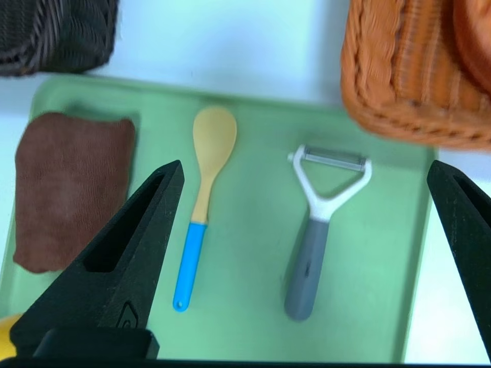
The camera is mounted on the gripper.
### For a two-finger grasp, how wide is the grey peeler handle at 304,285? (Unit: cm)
The physical width of the grey peeler handle at 304,285 comes out to 2.1 centimeters.

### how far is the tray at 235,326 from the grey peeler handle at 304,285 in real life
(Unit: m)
A string stretched from the grey peeler handle at 304,285 to the tray at 235,326 would measure 0.076 meters.

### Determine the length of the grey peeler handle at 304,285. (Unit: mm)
The actual length of the grey peeler handle at 304,285 is close to 83 millimeters.

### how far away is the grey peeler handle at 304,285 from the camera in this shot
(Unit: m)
The grey peeler handle at 304,285 is at a depth of 0.271 meters.

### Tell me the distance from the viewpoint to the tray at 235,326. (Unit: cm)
The z-distance from the camera to the tray at 235,326 is 29.3 centimeters.

